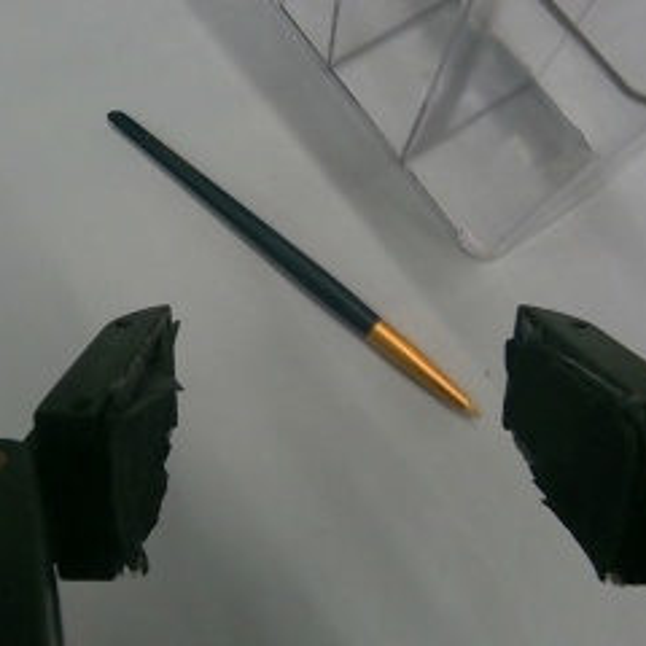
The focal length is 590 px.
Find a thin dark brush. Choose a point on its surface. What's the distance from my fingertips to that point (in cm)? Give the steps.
Where the fingertips would meet: at (333, 356), depth ≈ 11.2 cm
Thin dark brush: at (257, 240), depth ≈ 18.3 cm
Ahead = object depth − fingertip depth = 18.3 − 11.2 = 7.1 cm
Right of the fingertips ≈ -1.8 cm
Down from the fingertips ≈ -3.2 cm
Straight-line distance = √(ahead² + right² + down²) = √(7.1² + (-1.8)² + (-3.2)²) = 8.0 cm
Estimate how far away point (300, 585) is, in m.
0.164
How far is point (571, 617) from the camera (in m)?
0.163
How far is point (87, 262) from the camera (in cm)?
18.3
